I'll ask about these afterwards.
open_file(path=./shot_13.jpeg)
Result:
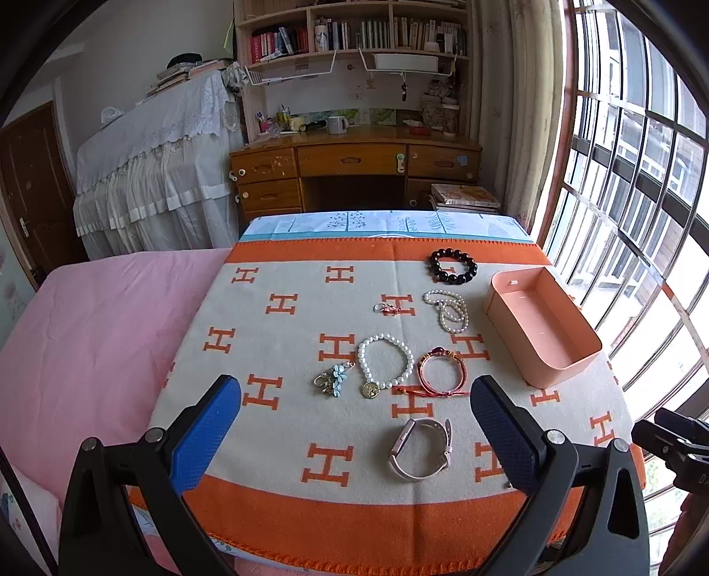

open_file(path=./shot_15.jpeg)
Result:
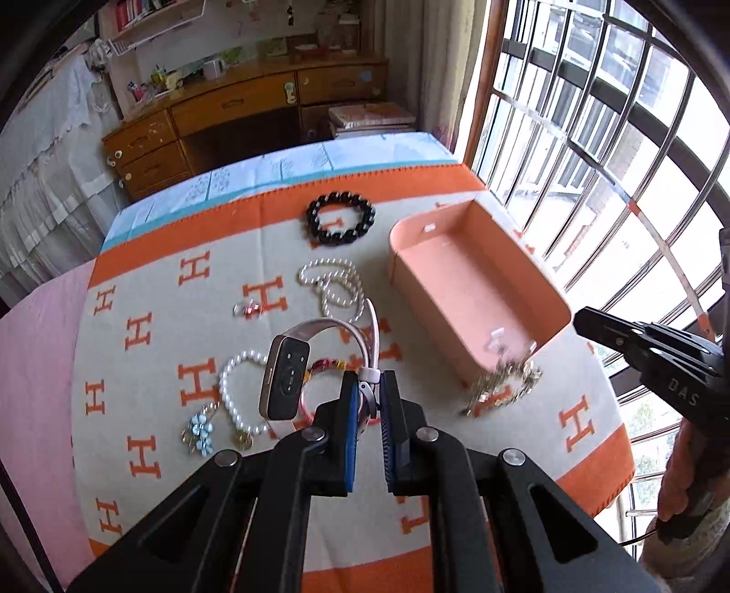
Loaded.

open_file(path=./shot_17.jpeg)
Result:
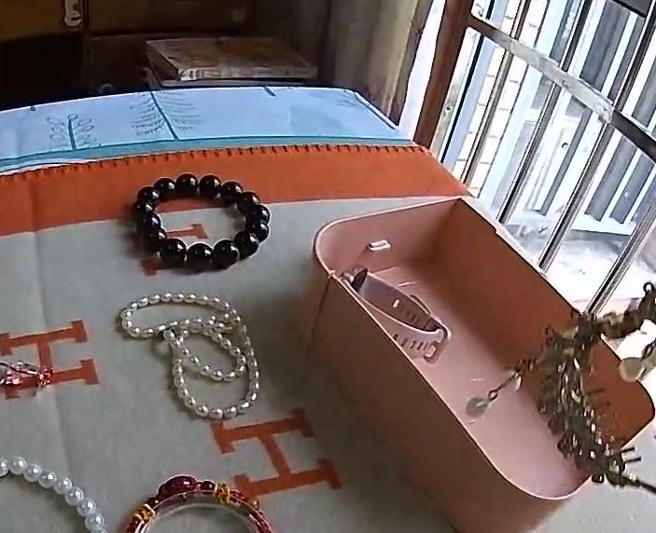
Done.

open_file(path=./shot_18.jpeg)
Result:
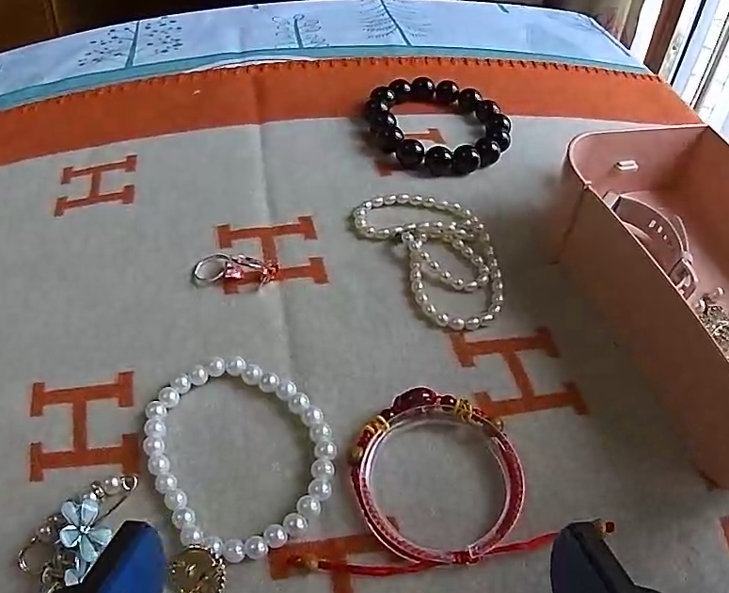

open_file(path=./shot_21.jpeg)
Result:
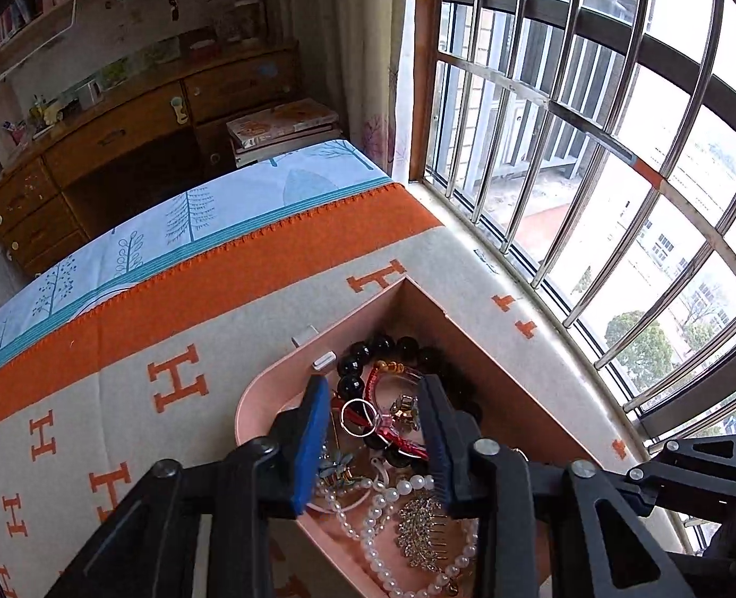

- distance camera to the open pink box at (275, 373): 6 in
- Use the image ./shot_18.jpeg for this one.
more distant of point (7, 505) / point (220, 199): point (220, 199)
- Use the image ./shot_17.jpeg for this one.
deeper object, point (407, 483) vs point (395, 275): point (395, 275)
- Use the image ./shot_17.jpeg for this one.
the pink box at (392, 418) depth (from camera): 10 in
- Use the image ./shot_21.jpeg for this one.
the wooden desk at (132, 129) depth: 26 in
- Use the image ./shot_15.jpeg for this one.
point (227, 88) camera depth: 27 in
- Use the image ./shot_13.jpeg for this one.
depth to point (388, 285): 17 in
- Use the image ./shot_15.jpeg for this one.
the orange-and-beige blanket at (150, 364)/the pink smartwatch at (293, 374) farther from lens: the orange-and-beige blanket
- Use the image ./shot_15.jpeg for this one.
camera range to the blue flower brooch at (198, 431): 8 in
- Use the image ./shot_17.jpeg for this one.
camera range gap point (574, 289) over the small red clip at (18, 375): 57 in
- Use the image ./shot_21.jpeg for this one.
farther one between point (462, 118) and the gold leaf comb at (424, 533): point (462, 118)
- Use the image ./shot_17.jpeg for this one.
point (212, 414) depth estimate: 10 in
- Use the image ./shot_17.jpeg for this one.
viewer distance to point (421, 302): 12 in
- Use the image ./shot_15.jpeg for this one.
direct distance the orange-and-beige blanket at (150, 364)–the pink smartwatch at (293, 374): 9 in
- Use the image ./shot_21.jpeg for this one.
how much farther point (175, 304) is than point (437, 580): 5 in
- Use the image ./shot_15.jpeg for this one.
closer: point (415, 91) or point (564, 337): point (564, 337)
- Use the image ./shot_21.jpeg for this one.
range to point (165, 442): 7 in
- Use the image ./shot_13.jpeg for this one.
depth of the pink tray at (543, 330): 13 in
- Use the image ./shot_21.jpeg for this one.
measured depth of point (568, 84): 16 in
